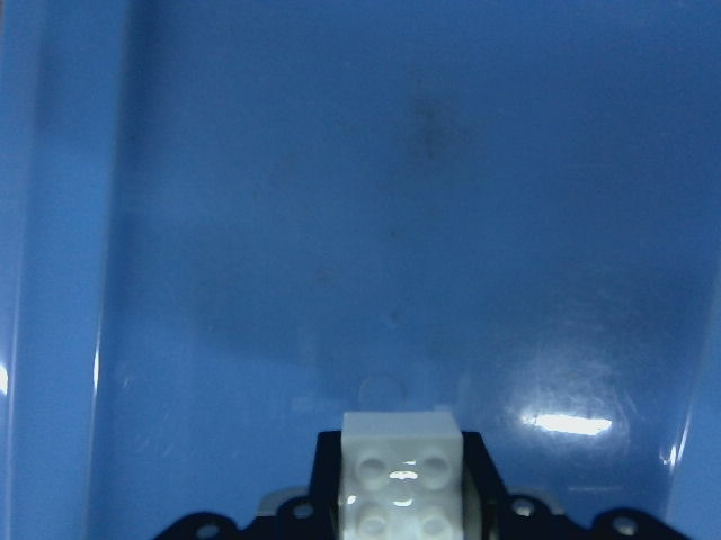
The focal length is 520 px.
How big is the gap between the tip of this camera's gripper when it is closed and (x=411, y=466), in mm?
23

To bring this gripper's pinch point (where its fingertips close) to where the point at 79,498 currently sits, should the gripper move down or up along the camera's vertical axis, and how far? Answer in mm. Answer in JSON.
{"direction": "down", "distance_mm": 27}

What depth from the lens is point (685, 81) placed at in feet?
0.55

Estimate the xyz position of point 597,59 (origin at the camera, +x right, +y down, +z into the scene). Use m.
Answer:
(0.075, -0.068, 0.167)

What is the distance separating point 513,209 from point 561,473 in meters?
0.09

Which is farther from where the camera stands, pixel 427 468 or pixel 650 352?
pixel 650 352

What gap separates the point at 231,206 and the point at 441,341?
0.280ft

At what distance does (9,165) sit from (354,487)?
0.461ft

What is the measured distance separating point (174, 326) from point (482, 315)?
108 millimetres

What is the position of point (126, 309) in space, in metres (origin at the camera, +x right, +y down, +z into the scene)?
(-0.084, 0.014, 0.184)

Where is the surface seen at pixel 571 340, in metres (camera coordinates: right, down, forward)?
(0.070, 0.024, 0.178)

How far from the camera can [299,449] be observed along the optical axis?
187 mm

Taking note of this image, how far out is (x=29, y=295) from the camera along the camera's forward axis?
6.67 inches

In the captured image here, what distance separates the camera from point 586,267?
6.89 inches

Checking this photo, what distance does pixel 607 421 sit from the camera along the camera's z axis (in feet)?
0.59

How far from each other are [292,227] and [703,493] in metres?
0.17

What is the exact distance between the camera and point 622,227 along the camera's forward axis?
0.568 ft

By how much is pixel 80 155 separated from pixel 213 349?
0.259 ft

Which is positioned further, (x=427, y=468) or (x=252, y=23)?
(x=252, y=23)

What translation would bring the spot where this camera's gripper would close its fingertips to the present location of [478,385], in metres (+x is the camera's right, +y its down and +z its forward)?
(0.027, -0.018, 0.020)

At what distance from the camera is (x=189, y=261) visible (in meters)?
0.18

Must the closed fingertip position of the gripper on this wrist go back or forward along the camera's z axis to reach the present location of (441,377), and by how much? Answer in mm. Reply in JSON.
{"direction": "forward", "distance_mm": 20}

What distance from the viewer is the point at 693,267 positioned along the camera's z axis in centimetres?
17.4

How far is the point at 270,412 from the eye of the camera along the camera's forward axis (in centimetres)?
18.6

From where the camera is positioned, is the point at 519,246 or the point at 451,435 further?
the point at 519,246
